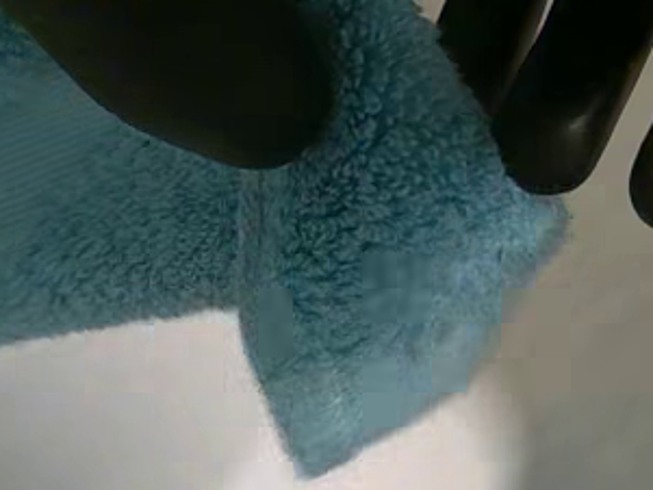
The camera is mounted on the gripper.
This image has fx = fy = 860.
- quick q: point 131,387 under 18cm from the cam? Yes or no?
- no
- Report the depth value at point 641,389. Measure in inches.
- 25.4in
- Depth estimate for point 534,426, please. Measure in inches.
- 27.3in
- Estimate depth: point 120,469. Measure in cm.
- 39.5cm
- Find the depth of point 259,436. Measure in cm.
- 46.6cm
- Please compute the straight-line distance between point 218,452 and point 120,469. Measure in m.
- 0.059m
